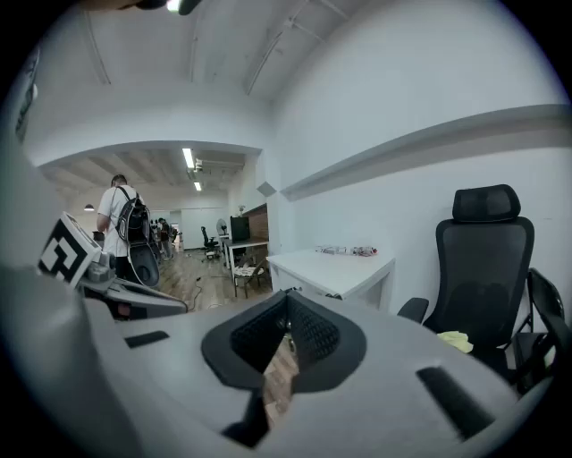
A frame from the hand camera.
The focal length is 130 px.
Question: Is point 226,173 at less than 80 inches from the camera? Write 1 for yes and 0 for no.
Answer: 0

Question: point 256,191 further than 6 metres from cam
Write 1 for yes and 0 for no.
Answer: 0

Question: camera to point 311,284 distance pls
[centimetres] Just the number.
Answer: 61.4

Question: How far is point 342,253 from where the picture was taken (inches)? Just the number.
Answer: 40.4

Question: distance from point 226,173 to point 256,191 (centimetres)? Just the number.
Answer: 289.7

